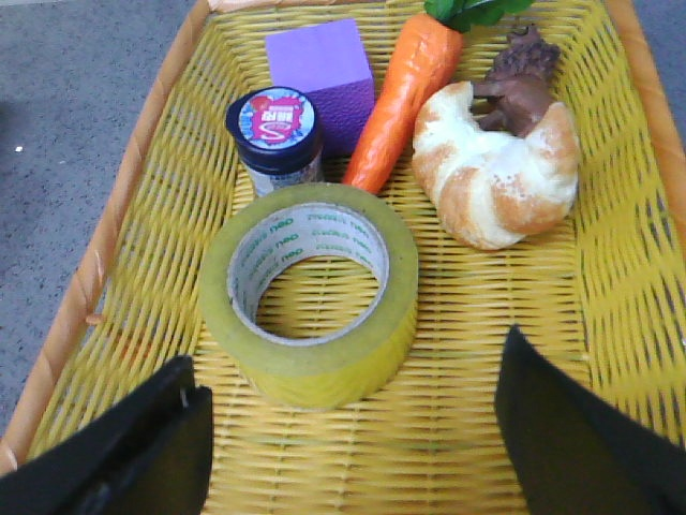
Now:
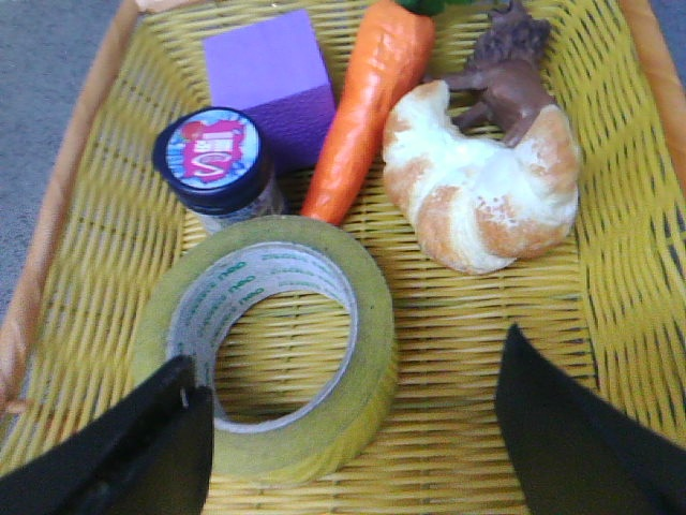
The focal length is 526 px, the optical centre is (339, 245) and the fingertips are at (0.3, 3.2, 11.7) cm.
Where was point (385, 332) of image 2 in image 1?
[411, 278]
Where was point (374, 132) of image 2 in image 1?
[407, 123]
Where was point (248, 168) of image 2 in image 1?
[305, 136]
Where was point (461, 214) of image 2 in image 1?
[479, 190]
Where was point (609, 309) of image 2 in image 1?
[599, 285]
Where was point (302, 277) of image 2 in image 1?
[338, 240]
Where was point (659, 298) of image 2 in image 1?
[640, 269]
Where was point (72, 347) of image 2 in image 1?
[138, 281]
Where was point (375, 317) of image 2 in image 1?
[403, 265]
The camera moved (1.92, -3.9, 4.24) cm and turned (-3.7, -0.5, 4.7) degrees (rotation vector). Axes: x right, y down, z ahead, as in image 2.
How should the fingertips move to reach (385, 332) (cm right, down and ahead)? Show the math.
In image 1: (411, 278)
Lens distortion: small
Corrected for the turn = (411, 278) rotated by (3.7, 0.5, -4.7) degrees = (417, 238)
Parallax in y = 238 - 332 = -94 px
Pixels from centre = 238 - 245 = -7 px
Depth = (focal length · move down - pixels from centre · move ahead) / parallax = (526 · (-3.9) - (-7) · 4.24) / (-94) = (-2051.4 - (-29.68)) / (-94) = -2021.72 / (-94) = 21.5 cm
Right of the camera = (x - centre x) · depth / focal length = (385 - 339) · 21.5 / 526 = 1.9 cm
Down from the camera = (y - centre y) · depth / focal length = (332 - 245) · 21.5 / 526 = 3.6 cm
Offset = (right, down, depth) - fingertips = (1.9, 3.6, 21.5) - (0.3, 3.2, 11.7) = (1.6, 0.4, 9.8) cm
Between the fingers? no
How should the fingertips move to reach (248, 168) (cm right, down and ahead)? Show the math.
In image 1: (305, 136)
Lens distortion: small
Corrected for the turn = (305, 136) rotated by (3.7, 0.5, -4.7) degrees = (299, 103)
Parallax in y = 103 - 168 = -65 px
Pixels from centre = 103 - 245 = -142 px
Depth = (focal length · move down - pixels from centre · move ahead) / parallax = (526 · (-3.9) - (-142) · 4.24) / (-65) = (-2051.4 - (-602.08)) / (-65) = -1449.32 / (-65) = 22.3 cm
Right of the camera = (x - centre x) · depth / focal length = (248 - 339) · 22.3 / 526 = -3.9 cm
Down from the camera = (y - centre y) · depth / focal length = (168 - 245) · 22.3 / 526 = -3.3 cm
Offset = (right, down, depth) - fingertips = (-3.9, -3.3, 22.3) - (0.3, 3.2, 11.7) = (-4.2, -6.5, 10.6) cm
Between the fingers? no
